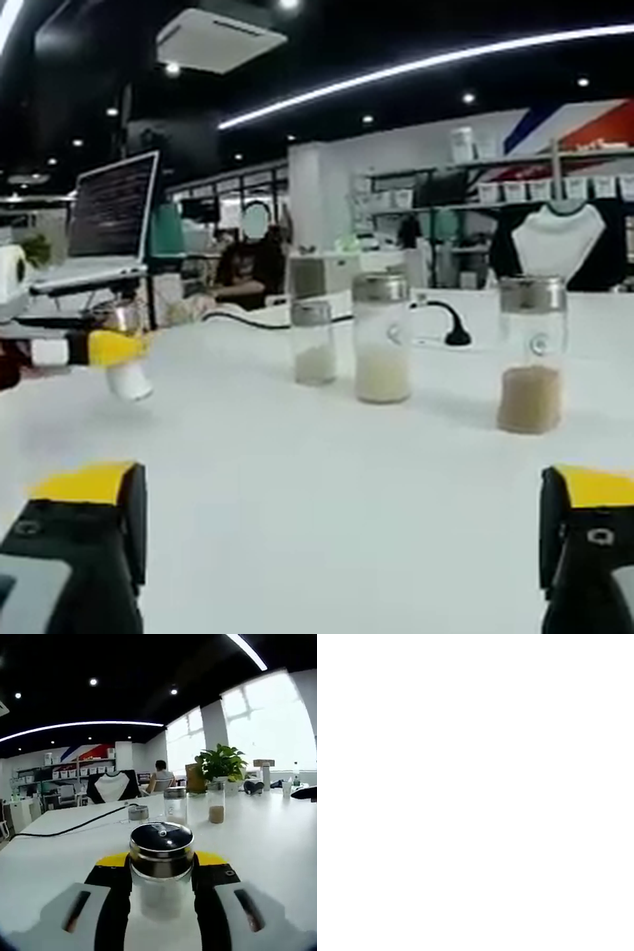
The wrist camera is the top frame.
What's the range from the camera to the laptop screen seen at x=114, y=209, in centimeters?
Roughly 89.8 cm from the viewpoint.

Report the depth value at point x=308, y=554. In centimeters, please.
It's 20.8 cm away.

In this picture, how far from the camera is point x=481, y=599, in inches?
Somewhere near 6.3 in.

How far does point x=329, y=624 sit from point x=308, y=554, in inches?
2.1 in or so.

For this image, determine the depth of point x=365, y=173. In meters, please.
The depth is 5.591 m.

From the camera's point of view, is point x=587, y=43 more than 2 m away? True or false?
True

